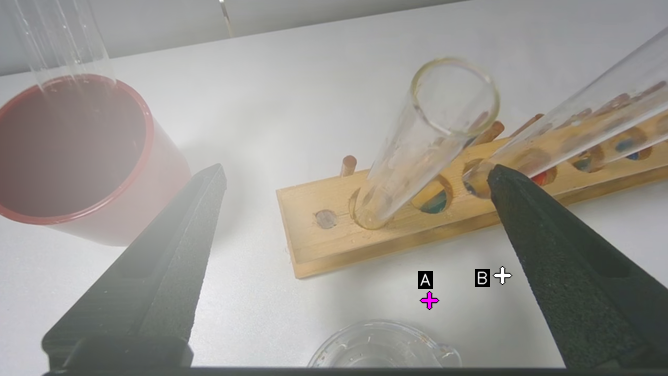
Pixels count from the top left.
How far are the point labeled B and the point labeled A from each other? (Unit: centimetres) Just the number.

5.9

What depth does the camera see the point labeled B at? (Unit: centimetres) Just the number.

24.7

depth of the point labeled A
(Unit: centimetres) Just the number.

23.7

